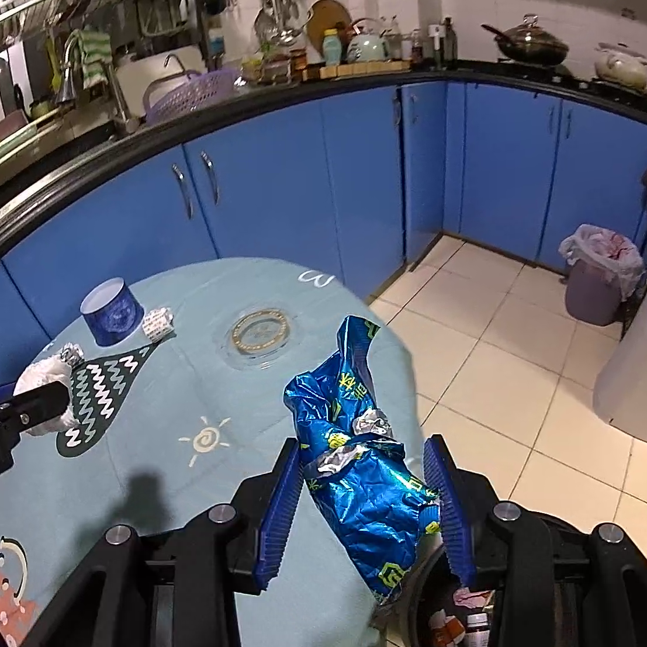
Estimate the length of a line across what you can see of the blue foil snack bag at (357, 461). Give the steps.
Physical span ≈ 3.3 cm
Edges: (305, 479), (402, 446)
Span in the image = √((402 - 305)² + (479 - 446)²) = 102 px
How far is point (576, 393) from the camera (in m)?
0.963
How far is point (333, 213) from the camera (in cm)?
92.3
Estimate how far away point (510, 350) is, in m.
1.104
